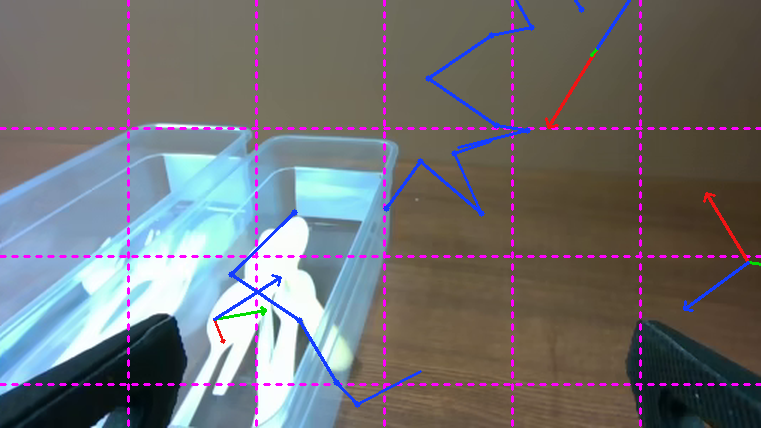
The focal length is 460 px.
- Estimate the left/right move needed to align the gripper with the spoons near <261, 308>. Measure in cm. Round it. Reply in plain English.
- The lateral offset of the spoons near <261, 308> from the gripper fingertips is 11 centimetres to the left.
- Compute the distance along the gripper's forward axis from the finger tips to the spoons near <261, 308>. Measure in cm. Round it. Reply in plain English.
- To be level with the spoons near <261, 308>, the gripper must still advance 21 centimetres.
